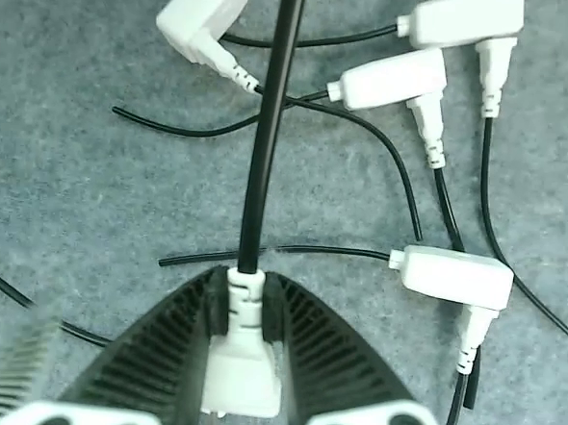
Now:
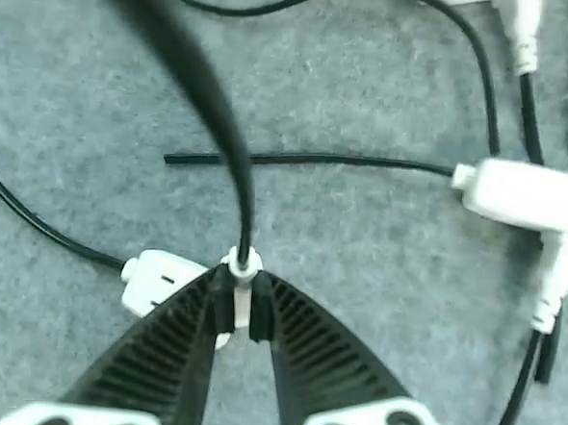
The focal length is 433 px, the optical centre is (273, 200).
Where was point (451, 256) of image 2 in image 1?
[395, 316]
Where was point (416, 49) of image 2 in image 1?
[349, 149]
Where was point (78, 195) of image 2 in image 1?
[93, 298]
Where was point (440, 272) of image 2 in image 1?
[388, 329]
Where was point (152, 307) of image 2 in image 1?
hidden
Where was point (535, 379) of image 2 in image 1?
[463, 406]
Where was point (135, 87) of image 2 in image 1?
[123, 204]
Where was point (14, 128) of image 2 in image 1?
[28, 250]
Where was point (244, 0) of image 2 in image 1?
[201, 119]
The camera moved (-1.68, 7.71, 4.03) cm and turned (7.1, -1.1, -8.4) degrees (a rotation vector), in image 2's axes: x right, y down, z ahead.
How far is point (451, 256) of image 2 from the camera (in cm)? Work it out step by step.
Match in image 1: (395, 316)
Lens distortion: small
Corrected for the turn = (395, 316) rotated by (-7.1, 1.1, 8.4) degrees = (386, 395)
Parallax in y = 395 - 256 = 139 px
Pixels from centre = 395 - 200 = 195 px
Depth = (focal length · move down - pixels from centre · move ahead) / parallax = (433 · 7.71 - 195 · 4.03) / 139 = (3338.43 - 785.85) / 139 = 2552.58 / 139 = 18.4 cm
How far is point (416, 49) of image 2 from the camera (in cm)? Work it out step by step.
Match in image 1: (349, 149)
Lens distortion: small
Corrected for the turn = (349, 149) rotated by (-7.1, 1.1, 8.4) degrees = (360, 215)
Parallax in y = 215 - 49 = 166 px
Pixels from centre = 215 - 200 = 15 px
Depth = (focal length · move down - pixels from centre · move ahead) / parallax = (433 · 7.71 - 15 · 4.03) / 166 = (3338.43 - 60.45) / 166 = 3277.98 / 166 = 19.7 cm
